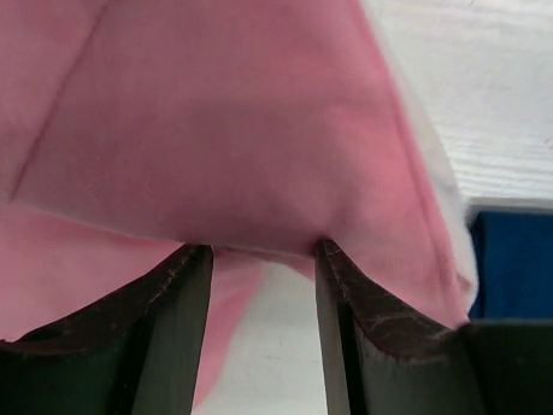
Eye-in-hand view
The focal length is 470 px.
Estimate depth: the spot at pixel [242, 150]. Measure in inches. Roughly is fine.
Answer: About 6 in
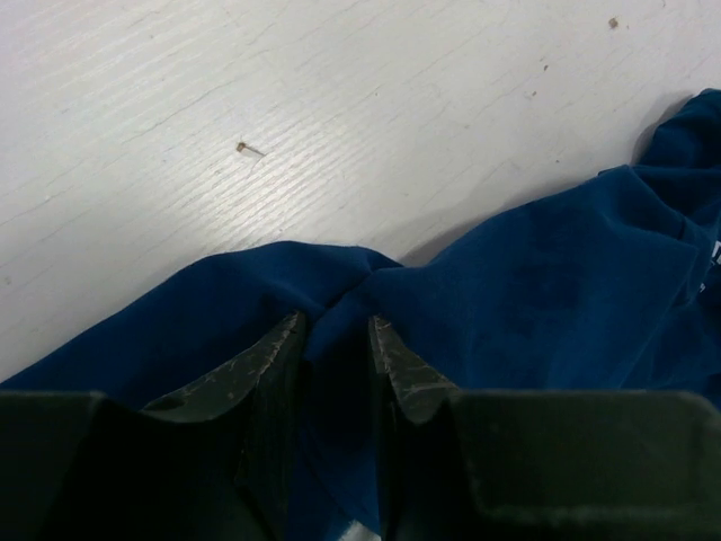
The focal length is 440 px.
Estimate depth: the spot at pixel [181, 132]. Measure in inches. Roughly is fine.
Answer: About 6 in
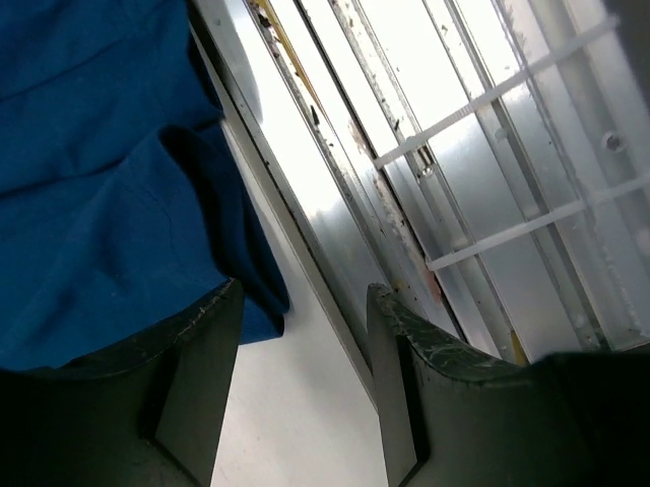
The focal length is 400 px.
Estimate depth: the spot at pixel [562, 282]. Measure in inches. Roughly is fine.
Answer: About 6 in
